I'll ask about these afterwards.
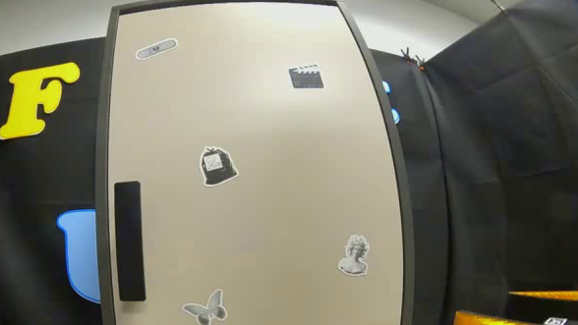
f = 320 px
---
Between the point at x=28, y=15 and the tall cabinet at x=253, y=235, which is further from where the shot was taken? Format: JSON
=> {"result": "point at x=28, y=15"}
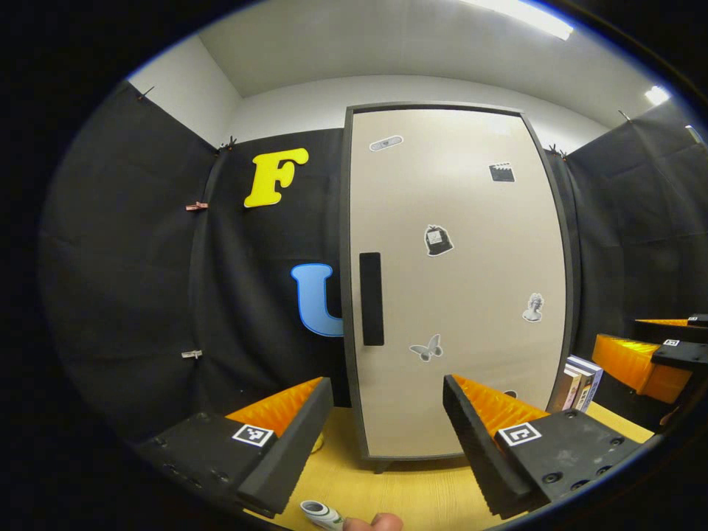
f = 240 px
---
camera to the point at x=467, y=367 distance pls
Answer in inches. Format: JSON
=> {"result_in": 12.0}
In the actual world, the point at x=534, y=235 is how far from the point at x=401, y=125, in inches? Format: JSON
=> {"result_in": 12.8}
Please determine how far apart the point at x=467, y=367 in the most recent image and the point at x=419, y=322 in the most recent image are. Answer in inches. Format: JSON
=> {"result_in": 4.6}
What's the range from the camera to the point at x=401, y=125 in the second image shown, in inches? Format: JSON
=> {"result_in": 14.4}
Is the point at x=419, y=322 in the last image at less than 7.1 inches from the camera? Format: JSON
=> {"result": false}
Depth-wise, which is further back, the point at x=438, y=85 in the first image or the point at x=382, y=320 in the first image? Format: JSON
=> {"result": "point at x=438, y=85 in the first image"}
